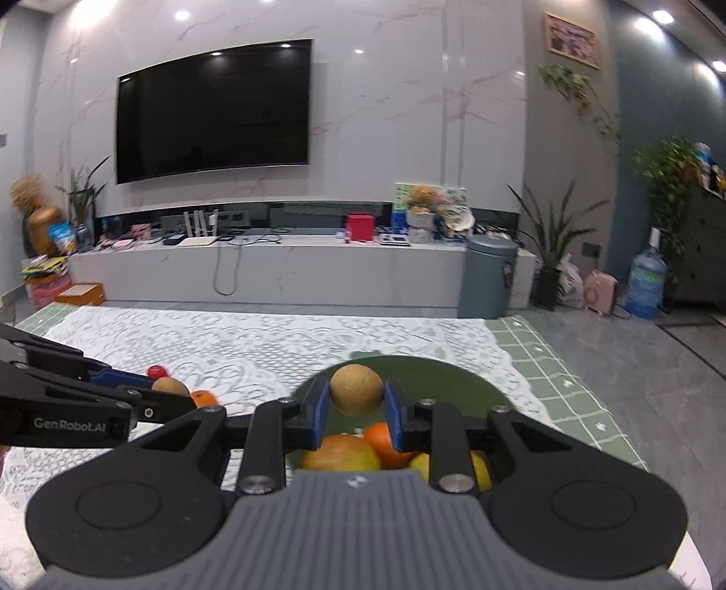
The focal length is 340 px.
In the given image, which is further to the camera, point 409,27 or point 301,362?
point 409,27

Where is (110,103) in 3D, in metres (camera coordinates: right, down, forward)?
(-1.589, -1.293, 1.445)

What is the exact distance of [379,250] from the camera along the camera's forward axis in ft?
5.27

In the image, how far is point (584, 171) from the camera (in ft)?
5.46

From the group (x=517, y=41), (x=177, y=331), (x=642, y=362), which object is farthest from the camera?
(x=517, y=41)

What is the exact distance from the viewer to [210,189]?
1.73 metres

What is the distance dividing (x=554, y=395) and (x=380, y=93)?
1.69m

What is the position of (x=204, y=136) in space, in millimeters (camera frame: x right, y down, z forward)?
(-820, -899, 1521)

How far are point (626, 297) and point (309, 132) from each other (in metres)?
2.21

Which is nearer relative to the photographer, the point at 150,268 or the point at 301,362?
the point at 301,362

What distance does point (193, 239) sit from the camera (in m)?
1.67

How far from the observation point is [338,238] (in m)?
1.73

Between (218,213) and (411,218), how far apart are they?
106.0cm

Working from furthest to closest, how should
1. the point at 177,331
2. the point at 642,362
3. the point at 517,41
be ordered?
the point at 517,41
the point at 642,362
the point at 177,331

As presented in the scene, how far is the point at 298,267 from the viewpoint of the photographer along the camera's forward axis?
163.4 centimetres

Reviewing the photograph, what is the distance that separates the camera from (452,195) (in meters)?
1.72

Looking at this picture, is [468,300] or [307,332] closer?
[307,332]

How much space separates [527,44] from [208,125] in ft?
6.24

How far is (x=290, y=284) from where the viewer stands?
1666mm

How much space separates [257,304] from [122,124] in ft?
4.64

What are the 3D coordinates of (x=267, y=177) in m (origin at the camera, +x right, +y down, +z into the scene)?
(-0.490, -0.695, 1.711)

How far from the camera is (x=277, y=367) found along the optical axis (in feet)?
1.50

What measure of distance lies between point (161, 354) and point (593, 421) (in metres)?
0.63
